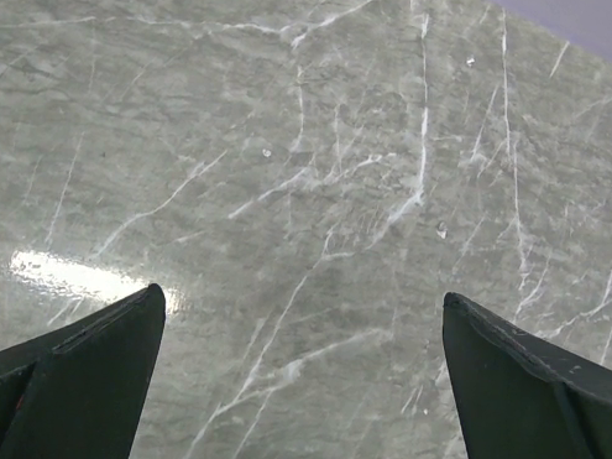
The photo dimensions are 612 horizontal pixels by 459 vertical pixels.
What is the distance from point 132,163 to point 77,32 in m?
0.117

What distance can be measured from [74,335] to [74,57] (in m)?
0.352

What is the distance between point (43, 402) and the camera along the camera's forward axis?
8.6 centimetres

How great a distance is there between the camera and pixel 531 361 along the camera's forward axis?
8.8 cm

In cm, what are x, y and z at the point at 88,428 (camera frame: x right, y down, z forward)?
(-4.6, 4.2, 10.2)

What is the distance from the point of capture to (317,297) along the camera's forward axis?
397 millimetres

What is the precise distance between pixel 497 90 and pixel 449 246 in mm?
190

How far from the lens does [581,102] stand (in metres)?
0.547

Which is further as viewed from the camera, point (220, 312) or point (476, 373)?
point (220, 312)

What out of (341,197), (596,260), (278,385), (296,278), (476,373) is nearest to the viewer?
(476,373)

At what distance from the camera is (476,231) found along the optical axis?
18.06 inches

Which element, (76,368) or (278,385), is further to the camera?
(278,385)

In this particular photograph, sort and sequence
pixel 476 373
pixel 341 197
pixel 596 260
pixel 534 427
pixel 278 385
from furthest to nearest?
pixel 596 260 → pixel 341 197 → pixel 278 385 → pixel 476 373 → pixel 534 427

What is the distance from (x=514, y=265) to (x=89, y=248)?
377mm

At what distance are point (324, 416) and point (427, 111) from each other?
301mm

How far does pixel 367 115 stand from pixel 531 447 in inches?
15.69

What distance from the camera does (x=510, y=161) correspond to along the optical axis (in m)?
0.493

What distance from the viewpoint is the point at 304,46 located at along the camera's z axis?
454 millimetres

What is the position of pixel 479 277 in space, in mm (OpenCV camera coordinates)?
(162, 45, 447)

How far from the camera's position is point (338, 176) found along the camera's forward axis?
43.0 centimetres

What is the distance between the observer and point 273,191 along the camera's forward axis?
409 millimetres

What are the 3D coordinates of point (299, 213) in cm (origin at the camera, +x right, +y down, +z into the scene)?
(-0.5, -1.3, 41.1)

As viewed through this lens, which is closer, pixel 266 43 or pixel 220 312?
pixel 220 312
